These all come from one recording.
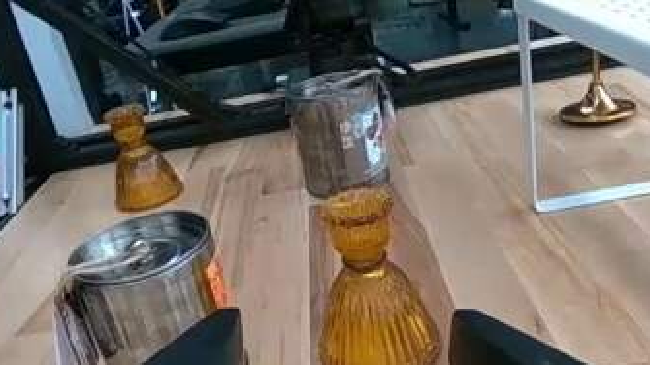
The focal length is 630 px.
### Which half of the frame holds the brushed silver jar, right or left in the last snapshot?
left

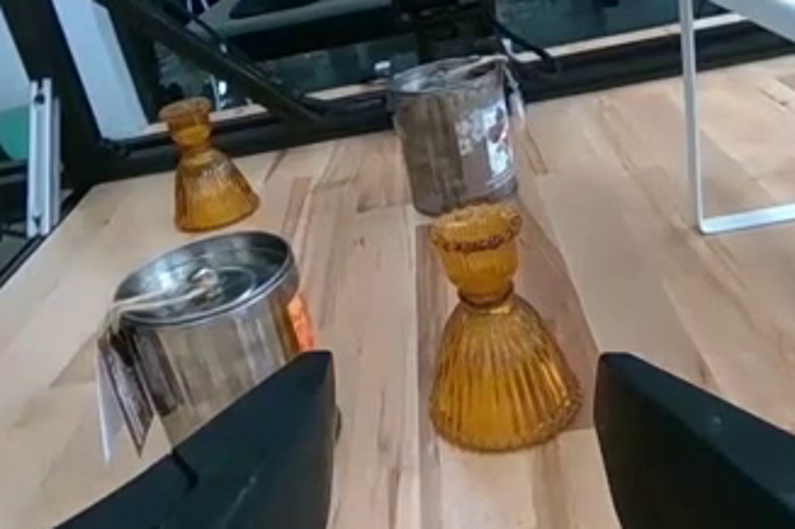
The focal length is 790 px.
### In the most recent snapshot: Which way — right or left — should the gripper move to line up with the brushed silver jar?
left

